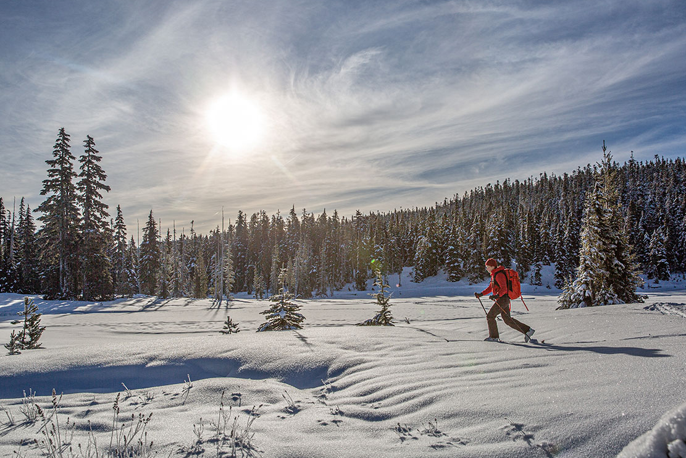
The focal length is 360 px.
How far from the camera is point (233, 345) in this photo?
634cm

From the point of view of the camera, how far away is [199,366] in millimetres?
5596

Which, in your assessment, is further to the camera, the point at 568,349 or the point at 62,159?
the point at 62,159

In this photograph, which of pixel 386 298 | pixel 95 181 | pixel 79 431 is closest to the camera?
pixel 79 431

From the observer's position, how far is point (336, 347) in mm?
6361

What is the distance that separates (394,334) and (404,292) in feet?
157

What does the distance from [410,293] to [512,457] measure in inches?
2012

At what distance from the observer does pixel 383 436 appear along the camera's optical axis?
3.18m

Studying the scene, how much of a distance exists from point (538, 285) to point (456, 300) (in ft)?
93.5

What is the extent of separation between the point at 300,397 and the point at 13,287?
159ft

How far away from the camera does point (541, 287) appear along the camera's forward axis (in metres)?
54.6

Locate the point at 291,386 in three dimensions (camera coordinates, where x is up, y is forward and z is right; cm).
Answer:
(-216, 487, -70)

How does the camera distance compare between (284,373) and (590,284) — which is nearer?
(284,373)

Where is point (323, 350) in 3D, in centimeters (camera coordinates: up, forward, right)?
(-207, 608, -33)

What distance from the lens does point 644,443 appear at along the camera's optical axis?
48.4 inches

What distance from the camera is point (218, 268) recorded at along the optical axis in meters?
52.3

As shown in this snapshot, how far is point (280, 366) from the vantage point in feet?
17.8

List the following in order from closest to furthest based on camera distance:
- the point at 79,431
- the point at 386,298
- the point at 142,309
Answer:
the point at 79,431 < the point at 386,298 < the point at 142,309

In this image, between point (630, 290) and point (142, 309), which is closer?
point (630, 290)

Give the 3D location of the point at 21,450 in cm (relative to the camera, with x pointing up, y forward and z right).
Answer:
(-183, 298, -265)

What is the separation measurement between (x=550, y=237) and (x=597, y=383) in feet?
225

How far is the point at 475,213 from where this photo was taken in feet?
229

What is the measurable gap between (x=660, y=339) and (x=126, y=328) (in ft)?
58.4
